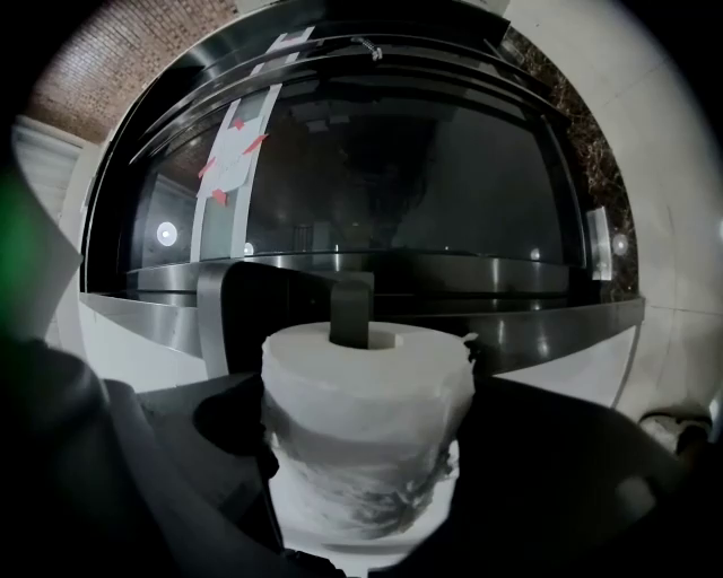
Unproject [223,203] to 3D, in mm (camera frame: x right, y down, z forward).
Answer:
(-430, -260, 407)

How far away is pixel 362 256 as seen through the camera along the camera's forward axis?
1.223ft

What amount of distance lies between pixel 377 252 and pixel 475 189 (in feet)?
1.01

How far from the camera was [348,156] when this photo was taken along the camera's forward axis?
37.6 cm

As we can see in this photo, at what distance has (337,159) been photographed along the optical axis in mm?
379

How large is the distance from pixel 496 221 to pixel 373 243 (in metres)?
0.32

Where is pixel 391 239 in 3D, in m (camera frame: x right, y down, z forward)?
(0.064, -0.109, 0.374)

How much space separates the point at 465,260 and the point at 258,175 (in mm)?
600

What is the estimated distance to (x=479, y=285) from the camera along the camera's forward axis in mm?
342

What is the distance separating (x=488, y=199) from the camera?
351mm

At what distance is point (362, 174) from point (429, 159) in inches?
7.12

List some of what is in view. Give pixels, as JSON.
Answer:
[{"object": "white toilet paper roll", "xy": [367, 405]}]

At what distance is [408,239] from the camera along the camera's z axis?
0.37 m

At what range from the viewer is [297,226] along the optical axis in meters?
0.39

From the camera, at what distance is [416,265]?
1.187ft
